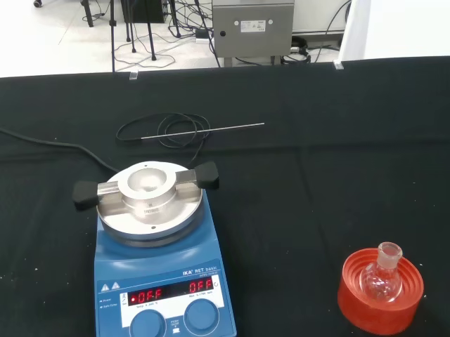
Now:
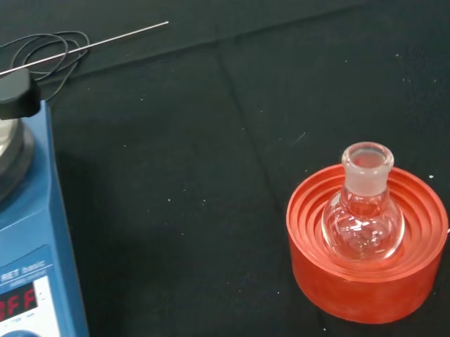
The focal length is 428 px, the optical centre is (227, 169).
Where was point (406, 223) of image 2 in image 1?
[402, 286]
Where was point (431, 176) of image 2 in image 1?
[420, 264]
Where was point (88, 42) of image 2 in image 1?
[209, 126]
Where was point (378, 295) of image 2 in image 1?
[383, 318]
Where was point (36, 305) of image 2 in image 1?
[212, 288]
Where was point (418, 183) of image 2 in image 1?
[412, 267]
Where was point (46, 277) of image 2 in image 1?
[217, 275]
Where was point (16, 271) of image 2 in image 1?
[202, 269]
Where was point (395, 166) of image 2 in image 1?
[402, 256]
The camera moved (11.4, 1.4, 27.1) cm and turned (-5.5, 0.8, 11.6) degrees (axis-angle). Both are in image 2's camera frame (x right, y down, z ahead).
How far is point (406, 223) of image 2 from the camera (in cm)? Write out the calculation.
In image 1: (402, 286)
Lens distortion: small
Corrected for the turn = (402, 286) rotated by (5.5, -0.8, -11.6) degrees = (408, 207)
Shift in y = 207 − 223 = -16 px
Pixels from centre = 207 − 169 = 38 px
Depth = (focal length × move down − pixels from centre × move ahead) / shift = (428 × 1.4 − 38 × 27.1) / (-16) = (599.2 − 1029.8) / (-16) = -430.6 / (-16) = 26.9 cm
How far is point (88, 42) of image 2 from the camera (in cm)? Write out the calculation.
In image 1: (209, 126)
Lens distortion: small
Corrected for the turn = (209, 126) rotated by (5.5, -0.8, -11.6) degrees = (190, 89)
Shift in x = 190 − 88 = 102 px
Pixels from centre = 190 − 227 = -37 px
Depth = (focal length × move right − pixels from centre × move ahead) / shift = (428 × 11.4 − (-37) × 27.1) / 102 = (4879.2 − (-1002.7)) / 102 = 5881.9 / 102 = 57.7 cm
